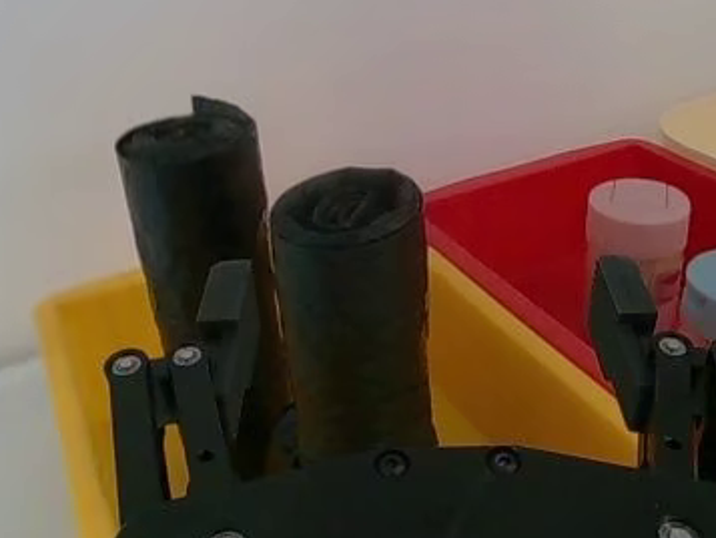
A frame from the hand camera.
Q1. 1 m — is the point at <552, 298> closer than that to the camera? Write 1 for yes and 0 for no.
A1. 1

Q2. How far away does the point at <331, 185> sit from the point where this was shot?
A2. 0.232 m.

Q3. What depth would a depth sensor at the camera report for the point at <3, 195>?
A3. 0.420 m.

